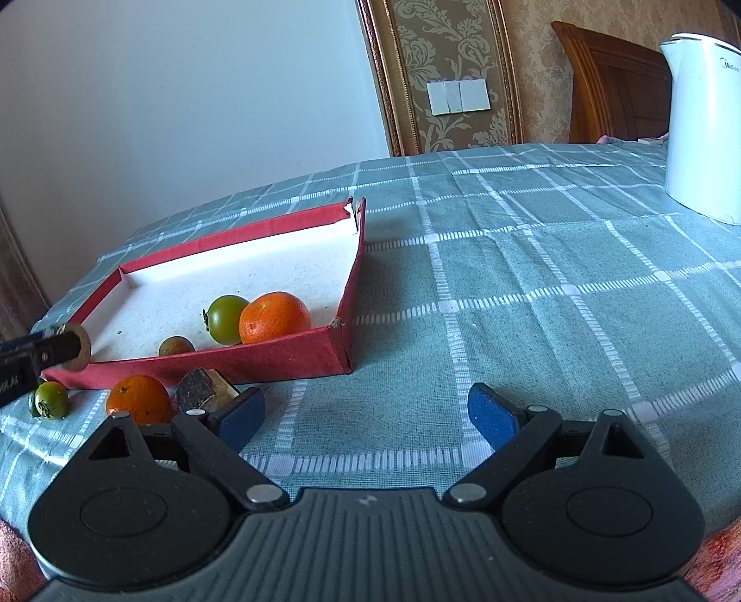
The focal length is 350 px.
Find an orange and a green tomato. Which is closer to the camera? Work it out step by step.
Orange: at (273, 314), depth ≈ 19.6 cm
Green tomato: at (222, 316), depth ≈ 21.7 cm
Depths: 19.6 < 21.7
Answer: orange
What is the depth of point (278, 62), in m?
0.677
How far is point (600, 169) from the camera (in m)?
0.403
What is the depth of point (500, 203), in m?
0.346
